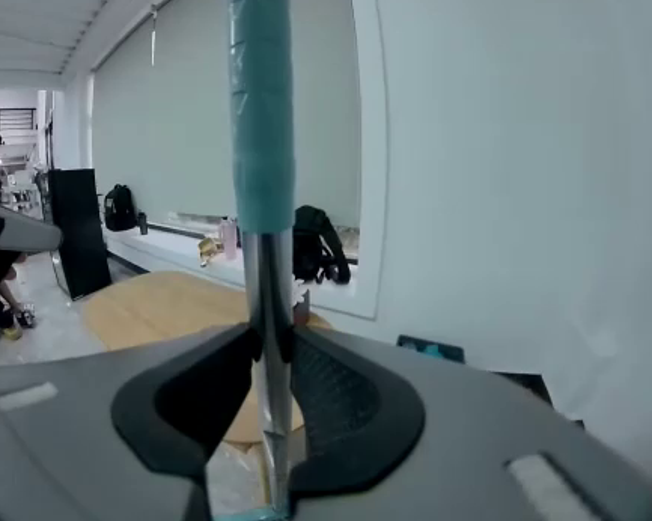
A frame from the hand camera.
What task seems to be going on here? Gripping an upright pole.
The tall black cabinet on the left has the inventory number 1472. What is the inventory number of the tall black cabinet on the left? Its inventory number is 1472.
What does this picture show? A gripper with dark finger pads is around an upright metal pole with a teal covering, in a white room with a wooden table and bags on a window ledge.
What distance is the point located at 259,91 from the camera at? 59 mm.
